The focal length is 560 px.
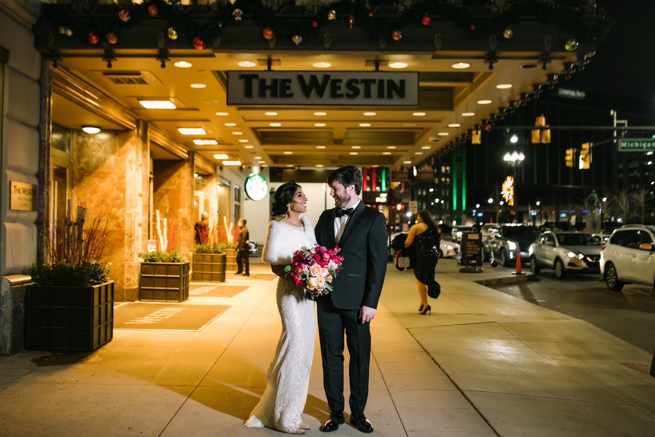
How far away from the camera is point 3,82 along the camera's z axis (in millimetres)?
6502

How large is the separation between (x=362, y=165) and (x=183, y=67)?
39.2 feet

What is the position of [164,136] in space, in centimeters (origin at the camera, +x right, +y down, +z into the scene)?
(-394, -198, 1347)

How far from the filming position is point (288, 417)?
13.4ft

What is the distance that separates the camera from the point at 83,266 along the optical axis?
7018mm

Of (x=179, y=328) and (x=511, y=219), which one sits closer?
(x=179, y=328)

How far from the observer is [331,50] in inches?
298

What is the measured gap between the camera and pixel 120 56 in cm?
770

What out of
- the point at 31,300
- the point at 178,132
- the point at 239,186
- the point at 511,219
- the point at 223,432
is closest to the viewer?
the point at 223,432

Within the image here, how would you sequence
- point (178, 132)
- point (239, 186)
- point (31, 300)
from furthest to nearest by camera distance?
point (239, 186) → point (178, 132) → point (31, 300)

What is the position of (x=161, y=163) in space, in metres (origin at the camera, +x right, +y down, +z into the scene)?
(-4.70, -1.57, 15.72)

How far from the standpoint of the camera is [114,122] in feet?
34.2

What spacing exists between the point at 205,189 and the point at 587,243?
43.7 feet

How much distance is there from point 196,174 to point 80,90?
10603 mm

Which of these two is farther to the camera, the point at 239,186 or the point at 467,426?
the point at 239,186

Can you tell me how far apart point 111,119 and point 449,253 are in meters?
22.3

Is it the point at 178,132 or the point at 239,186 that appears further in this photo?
the point at 239,186

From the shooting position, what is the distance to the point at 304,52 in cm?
762

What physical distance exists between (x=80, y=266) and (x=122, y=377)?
206 cm

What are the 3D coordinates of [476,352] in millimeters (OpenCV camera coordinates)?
(1887, 1695, 7055)

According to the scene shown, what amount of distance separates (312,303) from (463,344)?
3972 mm

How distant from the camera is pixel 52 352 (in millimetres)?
6631

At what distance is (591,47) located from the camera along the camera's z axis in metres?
7.50
